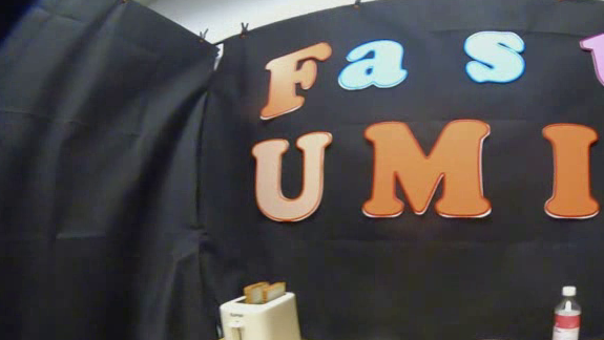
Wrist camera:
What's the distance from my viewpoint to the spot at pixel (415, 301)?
Approx. 80.7 cm.

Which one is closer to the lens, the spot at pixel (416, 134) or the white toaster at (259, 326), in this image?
The white toaster at (259, 326).

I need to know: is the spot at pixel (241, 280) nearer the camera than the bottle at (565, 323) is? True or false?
False.

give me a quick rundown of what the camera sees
A dark cloth backdrop fills most of the view, with large cut-out letters in orange, light blue and pink fixed to it in two rows. Along the bottom edge there's a cream-white toaster with bread sticking out of the top, and a bottle with a white cap off to the right.

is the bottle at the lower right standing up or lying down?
Standing upright

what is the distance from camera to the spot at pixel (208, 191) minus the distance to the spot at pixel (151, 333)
Approx. 27.1 cm.

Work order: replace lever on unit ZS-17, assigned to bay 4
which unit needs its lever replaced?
ZS-17

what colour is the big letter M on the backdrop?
Orange

